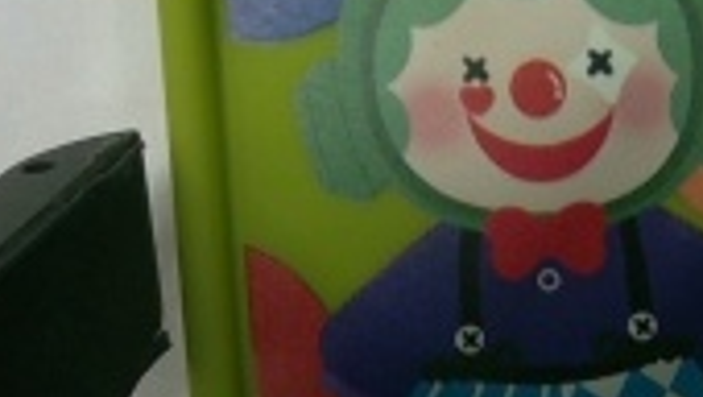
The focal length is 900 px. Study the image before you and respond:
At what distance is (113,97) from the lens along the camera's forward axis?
0.365ft

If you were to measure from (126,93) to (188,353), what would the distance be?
3.3 cm

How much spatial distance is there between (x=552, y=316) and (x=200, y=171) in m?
0.040

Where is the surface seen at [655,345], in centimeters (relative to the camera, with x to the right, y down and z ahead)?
(3.3, 1.6, 9.4)

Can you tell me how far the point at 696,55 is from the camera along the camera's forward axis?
0.091 metres

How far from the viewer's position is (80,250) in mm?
79

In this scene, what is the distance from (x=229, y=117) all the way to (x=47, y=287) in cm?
3.1

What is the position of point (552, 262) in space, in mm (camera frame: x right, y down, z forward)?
(22, 7, 95)

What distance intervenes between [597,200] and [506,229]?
1.0cm

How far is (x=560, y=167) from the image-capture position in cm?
9.3

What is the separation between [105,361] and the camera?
0.084 metres

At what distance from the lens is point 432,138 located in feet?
0.312

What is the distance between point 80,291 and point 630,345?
5.5 cm

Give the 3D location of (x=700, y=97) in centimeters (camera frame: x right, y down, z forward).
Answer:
(3.7, -1.1, 9.1)

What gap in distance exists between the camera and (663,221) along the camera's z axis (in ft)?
0.304

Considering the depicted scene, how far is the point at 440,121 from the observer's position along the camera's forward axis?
0.311 feet

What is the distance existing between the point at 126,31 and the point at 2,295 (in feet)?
0.163

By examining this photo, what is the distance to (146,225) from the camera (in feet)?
0.300
